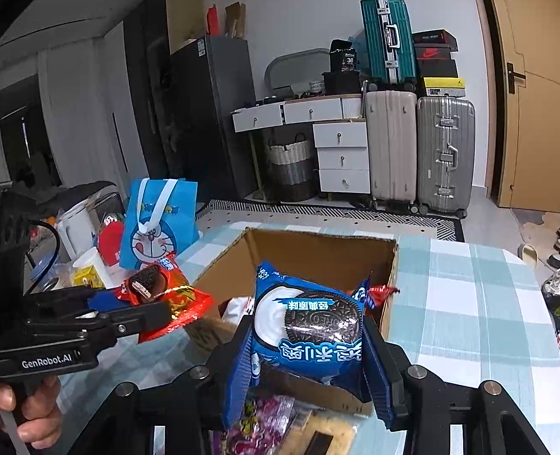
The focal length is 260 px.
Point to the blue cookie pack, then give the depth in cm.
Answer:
(310, 330), 10.0 cm

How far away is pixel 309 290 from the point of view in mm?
115

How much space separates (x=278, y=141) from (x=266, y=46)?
48.93 inches

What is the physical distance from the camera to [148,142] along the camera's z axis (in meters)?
3.281

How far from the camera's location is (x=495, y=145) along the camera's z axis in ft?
6.514

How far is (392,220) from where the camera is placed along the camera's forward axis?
73.76 inches

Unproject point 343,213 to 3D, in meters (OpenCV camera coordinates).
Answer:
(0.512, -0.117, 2.104)

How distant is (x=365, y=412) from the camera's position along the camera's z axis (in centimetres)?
20.6

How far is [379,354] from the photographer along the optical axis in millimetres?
80

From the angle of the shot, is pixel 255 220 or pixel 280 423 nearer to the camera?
pixel 280 423

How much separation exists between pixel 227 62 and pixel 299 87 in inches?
32.95

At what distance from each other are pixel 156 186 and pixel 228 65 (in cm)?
237.6

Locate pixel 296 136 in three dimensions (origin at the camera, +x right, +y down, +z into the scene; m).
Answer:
(0.147, -0.919, 2.550)

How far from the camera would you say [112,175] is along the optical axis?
3569 millimetres

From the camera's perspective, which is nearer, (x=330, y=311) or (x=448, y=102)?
(x=330, y=311)

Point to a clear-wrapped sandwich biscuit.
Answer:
(316, 450)

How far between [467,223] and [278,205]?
166.1cm

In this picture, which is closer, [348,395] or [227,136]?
[348,395]

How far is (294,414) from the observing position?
228 mm
